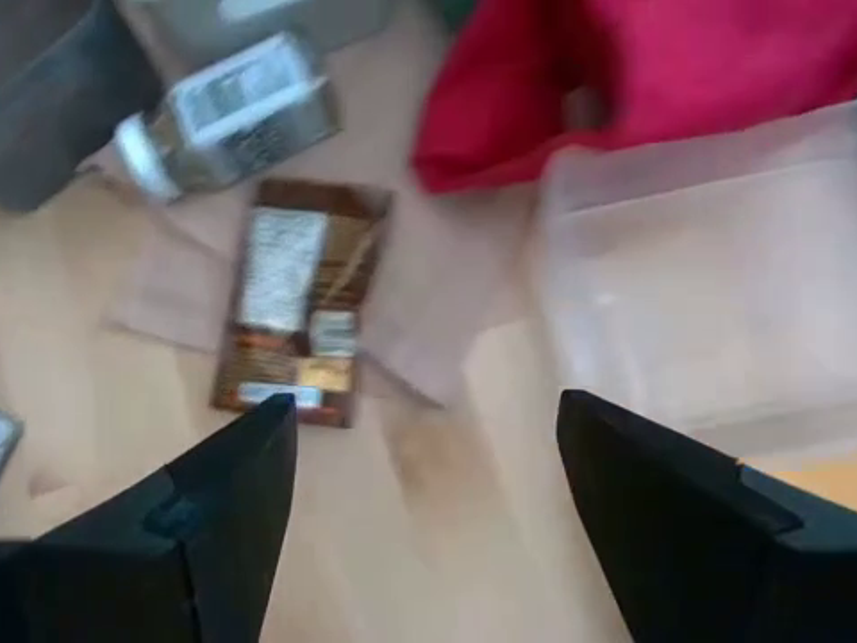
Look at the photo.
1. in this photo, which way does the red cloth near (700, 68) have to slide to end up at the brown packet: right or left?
Left
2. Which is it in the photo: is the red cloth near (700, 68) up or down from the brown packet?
Up
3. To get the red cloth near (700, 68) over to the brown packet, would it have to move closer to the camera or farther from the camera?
Farther
